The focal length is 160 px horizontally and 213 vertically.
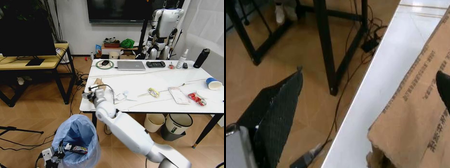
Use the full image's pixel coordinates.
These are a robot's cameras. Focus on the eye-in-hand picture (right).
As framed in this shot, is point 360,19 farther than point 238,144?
Yes

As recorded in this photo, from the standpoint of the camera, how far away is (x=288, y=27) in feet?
6.218

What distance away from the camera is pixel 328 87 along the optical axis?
1.206 metres

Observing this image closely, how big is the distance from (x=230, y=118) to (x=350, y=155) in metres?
1.377

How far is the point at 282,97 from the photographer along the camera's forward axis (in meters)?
0.093

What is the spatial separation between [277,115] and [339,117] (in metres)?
1.059

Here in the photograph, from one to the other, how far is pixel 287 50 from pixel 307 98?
0.581m

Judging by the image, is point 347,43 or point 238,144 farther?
point 347,43

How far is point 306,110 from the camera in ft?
3.970

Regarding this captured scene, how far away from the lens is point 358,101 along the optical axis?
0.748ft

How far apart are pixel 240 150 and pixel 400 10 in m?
0.365

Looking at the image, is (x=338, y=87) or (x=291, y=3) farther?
(x=291, y=3)

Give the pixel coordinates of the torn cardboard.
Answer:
[417,110]

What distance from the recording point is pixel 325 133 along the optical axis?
1083 millimetres

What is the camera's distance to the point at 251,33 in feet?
6.316

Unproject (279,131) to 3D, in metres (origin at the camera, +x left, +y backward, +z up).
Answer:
(0.032, -0.090, -0.019)

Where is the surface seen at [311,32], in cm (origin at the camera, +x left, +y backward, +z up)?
(30.0, -178.4, 44.2)

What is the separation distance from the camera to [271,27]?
189.9cm
